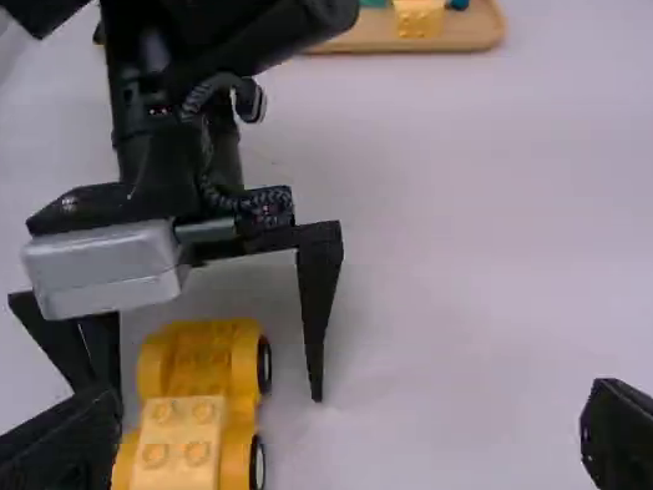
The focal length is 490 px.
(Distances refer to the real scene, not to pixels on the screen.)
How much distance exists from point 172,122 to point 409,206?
0.173 meters

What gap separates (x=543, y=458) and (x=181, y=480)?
0.527 ft

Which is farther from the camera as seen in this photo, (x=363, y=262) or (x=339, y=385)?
(x=363, y=262)

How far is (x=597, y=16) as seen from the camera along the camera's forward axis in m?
0.467

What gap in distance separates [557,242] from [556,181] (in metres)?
0.055

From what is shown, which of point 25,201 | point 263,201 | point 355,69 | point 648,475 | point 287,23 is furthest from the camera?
point 355,69

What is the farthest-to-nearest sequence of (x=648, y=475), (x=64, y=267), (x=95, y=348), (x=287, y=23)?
(x=95, y=348) > (x=287, y=23) > (x=64, y=267) > (x=648, y=475)

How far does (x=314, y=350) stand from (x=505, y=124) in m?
0.248

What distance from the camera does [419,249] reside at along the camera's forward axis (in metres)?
0.301

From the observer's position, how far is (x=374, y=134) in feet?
1.211

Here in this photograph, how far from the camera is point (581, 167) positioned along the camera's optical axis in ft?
1.110

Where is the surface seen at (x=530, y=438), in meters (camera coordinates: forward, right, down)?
(0.230, 0.097, 0.092)

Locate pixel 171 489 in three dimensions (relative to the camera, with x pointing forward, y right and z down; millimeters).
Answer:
(191, -59, 93)

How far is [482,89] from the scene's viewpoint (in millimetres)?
398

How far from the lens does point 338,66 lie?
426 millimetres

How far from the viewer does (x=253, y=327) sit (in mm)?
245

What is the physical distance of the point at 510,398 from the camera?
0.243m

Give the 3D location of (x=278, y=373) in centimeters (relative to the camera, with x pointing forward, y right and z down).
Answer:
(25.8, -2.5, 6.6)

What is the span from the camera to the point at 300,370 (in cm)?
25.8

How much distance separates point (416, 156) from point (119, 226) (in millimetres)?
242

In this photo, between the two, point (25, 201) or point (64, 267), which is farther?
point (25, 201)

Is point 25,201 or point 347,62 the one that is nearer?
point 25,201
